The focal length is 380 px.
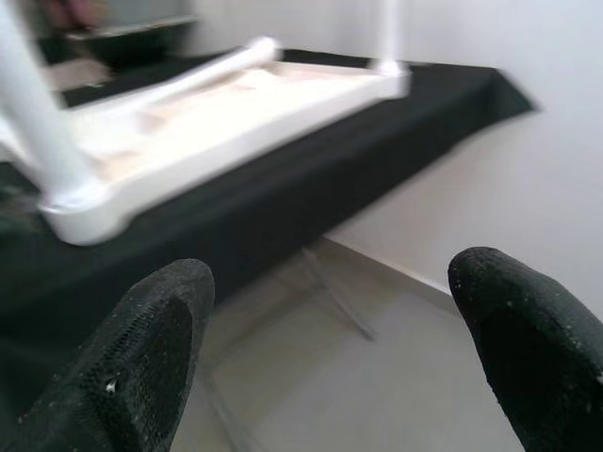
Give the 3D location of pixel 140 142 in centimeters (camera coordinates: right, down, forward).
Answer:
(-20.1, -9.9, 47.7)

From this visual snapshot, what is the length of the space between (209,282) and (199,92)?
25.16 inches

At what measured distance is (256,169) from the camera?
466mm

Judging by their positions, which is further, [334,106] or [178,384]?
[334,106]

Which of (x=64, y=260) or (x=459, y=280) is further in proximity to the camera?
(x=64, y=260)

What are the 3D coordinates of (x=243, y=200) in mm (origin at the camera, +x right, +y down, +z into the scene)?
(-65, -24, 431)

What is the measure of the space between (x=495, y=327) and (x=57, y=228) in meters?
0.375

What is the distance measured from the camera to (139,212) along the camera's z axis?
404 millimetres

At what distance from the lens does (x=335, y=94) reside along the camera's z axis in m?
0.568

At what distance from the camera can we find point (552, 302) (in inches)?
2.67

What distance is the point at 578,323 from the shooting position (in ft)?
0.208

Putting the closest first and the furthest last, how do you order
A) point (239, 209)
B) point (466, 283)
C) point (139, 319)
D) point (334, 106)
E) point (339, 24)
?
1. point (139, 319)
2. point (466, 283)
3. point (239, 209)
4. point (334, 106)
5. point (339, 24)

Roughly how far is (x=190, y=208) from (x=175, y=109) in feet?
0.808

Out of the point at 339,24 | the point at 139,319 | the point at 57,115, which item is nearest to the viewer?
the point at 139,319

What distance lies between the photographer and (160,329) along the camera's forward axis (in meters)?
0.069

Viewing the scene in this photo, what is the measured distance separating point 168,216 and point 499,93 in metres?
0.621

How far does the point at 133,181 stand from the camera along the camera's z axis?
39.6 centimetres

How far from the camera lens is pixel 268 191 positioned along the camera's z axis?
0.447 m

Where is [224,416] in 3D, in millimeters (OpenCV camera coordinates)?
(-172, 438, 853)

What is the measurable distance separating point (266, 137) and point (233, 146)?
52 millimetres

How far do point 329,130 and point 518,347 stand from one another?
49.6cm

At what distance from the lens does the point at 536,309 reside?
0.222 ft
